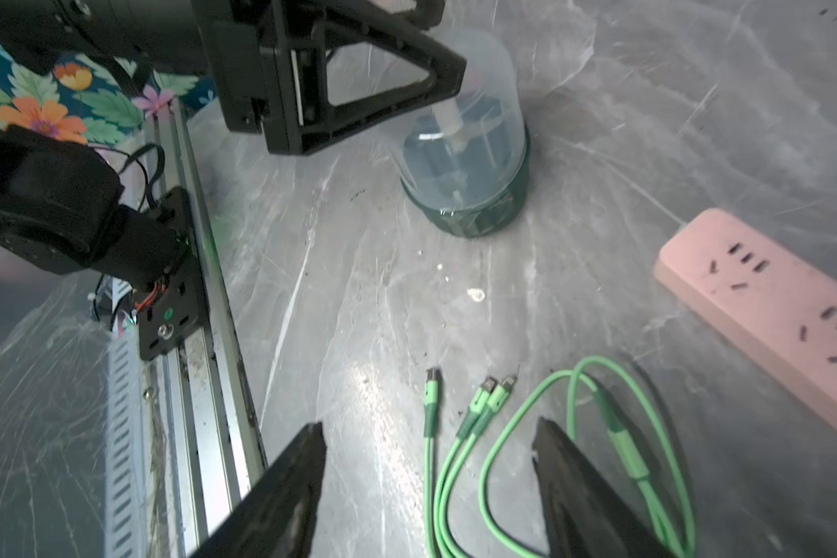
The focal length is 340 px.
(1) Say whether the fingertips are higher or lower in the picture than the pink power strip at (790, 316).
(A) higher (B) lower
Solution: (B)
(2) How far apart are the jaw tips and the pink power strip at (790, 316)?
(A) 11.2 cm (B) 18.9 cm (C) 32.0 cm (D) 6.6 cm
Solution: (B)
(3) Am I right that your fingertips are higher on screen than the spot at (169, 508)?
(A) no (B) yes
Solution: (B)
